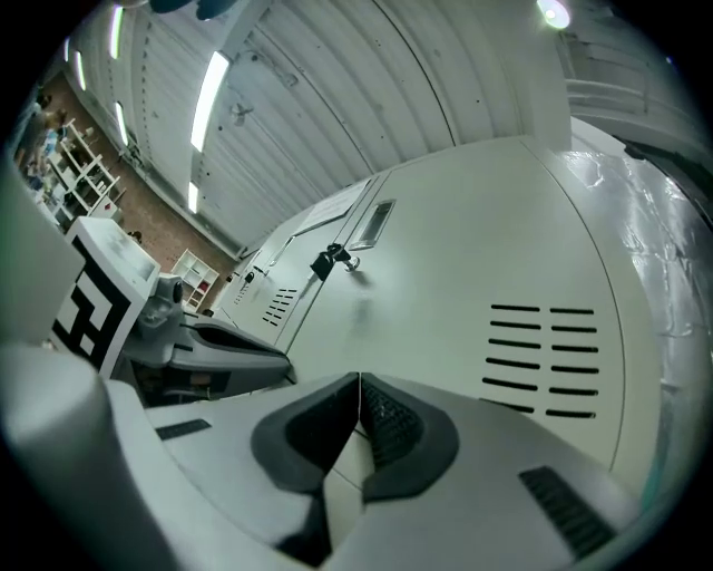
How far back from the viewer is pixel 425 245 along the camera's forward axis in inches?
5.82

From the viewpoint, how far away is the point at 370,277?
16.4 cm

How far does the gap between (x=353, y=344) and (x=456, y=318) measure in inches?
3.04

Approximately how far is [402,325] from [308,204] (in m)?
2.313

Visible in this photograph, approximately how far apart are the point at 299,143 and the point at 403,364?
1988mm

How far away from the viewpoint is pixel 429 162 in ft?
0.846

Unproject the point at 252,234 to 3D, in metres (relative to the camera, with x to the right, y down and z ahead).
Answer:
(-2.388, -1.204, 3.322)

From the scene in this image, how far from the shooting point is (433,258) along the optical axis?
134 mm

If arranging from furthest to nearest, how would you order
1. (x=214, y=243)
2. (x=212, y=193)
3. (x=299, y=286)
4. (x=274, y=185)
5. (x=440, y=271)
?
(x=214, y=243)
(x=212, y=193)
(x=274, y=185)
(x=299, y=286)
(x=440, y=271)

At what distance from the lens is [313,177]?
162.5cm

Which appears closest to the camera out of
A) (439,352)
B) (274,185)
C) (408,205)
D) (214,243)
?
(439,352)

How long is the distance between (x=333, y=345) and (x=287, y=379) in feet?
0.202

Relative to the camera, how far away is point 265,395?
69 mm

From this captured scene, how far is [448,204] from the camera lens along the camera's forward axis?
0.163m

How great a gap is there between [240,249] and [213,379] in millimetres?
5396

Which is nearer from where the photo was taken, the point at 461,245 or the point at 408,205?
the point at 461,245

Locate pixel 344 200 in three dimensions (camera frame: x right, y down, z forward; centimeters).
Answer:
(-3.2, -20.5, 36.4)

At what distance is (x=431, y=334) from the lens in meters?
0.101

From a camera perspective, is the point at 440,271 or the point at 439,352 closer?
the point at 439,352

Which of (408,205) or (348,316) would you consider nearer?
(348,316)

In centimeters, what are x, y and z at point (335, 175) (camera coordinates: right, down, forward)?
(-23.2, -114.6, 151.8)

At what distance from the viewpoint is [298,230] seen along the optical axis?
0.438 metres
